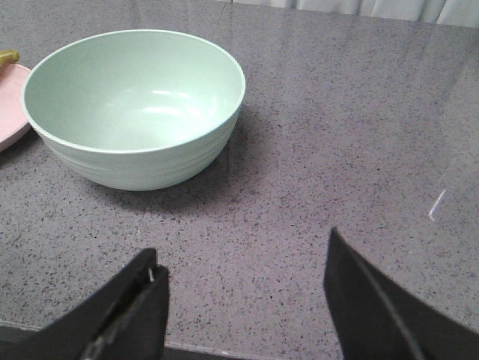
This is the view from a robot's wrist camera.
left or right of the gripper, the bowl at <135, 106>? left
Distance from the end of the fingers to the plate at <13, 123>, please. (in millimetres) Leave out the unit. 412
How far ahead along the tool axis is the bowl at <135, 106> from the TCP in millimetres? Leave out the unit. 334
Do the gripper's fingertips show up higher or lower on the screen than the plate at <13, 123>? lower
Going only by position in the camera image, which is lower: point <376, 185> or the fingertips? the fingertips
